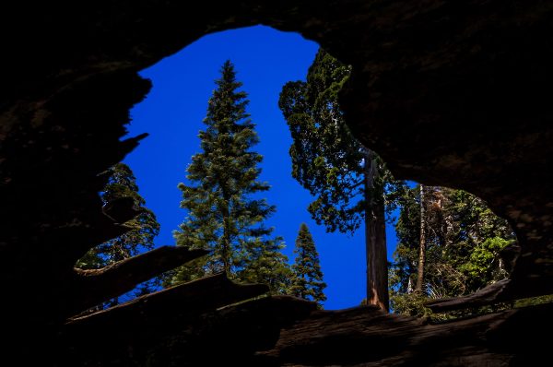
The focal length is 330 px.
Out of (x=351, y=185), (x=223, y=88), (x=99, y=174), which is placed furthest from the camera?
(x=223, y=88)

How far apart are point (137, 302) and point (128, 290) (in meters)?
0.35

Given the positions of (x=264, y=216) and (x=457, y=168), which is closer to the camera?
(x=457, y=168)

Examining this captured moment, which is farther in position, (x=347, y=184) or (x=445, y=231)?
(x=445, y=231)

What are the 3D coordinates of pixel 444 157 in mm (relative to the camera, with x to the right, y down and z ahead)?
(2723, -425, 5359)

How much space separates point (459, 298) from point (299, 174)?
34.2 ft

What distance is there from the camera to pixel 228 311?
23.2 feet

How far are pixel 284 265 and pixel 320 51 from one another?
443 inches

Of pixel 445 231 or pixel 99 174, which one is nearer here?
pixel 99 174

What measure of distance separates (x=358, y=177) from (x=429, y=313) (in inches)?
282

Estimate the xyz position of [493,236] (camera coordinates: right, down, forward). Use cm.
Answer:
(1004, 245, 1531)

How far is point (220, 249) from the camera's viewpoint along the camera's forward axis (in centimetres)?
1647

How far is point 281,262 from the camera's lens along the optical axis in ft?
66.0

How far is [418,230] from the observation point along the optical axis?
20484mm

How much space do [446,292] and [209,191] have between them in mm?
12905

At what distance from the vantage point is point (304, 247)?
3306 cm

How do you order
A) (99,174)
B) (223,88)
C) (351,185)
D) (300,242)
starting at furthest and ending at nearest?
(300,242) > (223,88) > (351,185) > (99,174)

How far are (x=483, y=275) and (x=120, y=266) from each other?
14774 millimetres

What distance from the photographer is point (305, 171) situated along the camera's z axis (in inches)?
638

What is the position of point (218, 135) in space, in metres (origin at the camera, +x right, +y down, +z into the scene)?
(-3.36, -2.82, 19.31)

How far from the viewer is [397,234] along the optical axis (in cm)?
2166

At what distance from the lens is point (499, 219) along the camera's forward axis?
49.0 ft

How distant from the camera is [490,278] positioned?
46.3 ft
